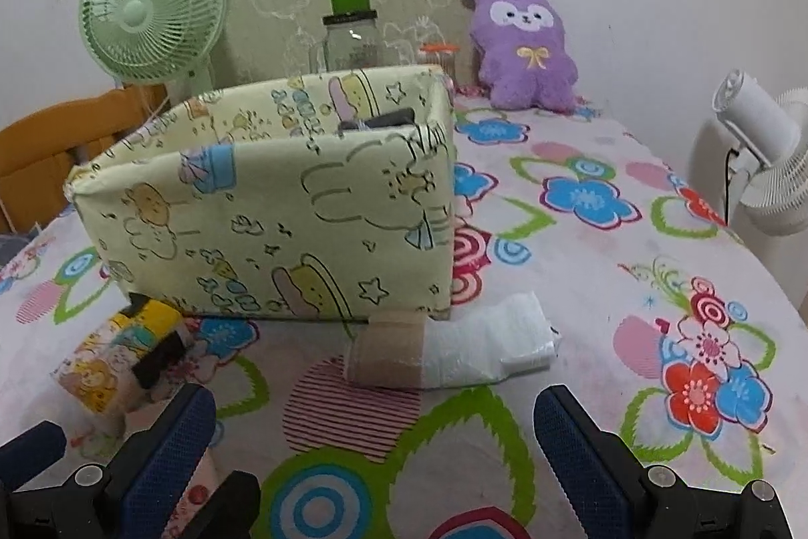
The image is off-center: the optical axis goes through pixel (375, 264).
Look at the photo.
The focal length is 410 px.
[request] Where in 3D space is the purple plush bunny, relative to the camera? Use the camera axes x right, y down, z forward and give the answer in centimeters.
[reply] [19.3, -28.7, 44.4]
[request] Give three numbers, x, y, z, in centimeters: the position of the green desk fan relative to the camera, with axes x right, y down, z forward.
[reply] [-26.4, -31.4, 36.0]
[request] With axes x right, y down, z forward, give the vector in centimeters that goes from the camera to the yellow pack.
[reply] [-11.9, 4.0, 16.8]
